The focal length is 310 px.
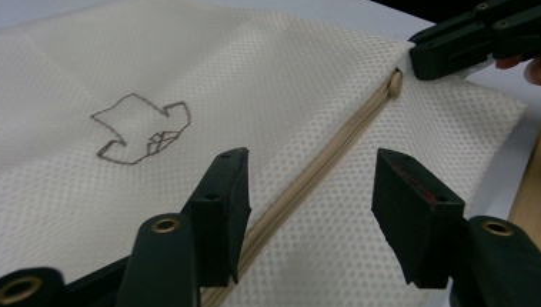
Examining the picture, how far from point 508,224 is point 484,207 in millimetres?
149

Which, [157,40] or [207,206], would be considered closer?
[207,206]

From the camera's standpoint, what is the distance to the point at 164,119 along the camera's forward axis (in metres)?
0.224

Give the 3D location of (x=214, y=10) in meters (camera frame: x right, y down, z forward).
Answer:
(-0.058, -0.150, 0.327)

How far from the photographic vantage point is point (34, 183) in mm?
179

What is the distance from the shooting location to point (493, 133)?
186 millimetres

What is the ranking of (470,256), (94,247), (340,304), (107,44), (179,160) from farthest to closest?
(107,44) > (179,160) > (94,247) > (340,304) > (470,256)

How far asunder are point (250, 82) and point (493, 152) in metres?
0.171

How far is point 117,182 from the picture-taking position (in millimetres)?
187

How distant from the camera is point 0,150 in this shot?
0.195 metres

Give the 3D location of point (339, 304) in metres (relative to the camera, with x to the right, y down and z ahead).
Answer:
(0.027, 0.059, 0.119)

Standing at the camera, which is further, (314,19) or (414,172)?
(314,19)

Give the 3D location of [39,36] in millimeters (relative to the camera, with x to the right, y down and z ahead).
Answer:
(-207, -105, 285)

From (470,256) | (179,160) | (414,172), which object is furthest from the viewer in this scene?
(179,160)

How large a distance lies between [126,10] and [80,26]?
0.166 feet

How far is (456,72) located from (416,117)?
4.0 cm

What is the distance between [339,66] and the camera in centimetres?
20.6

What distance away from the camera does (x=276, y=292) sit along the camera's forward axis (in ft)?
0.415

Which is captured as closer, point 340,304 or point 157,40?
point 340,304

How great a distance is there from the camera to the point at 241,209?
0.091 metres

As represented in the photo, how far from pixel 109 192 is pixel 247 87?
0.119 m

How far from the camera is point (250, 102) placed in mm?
228

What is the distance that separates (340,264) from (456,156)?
0.356ft
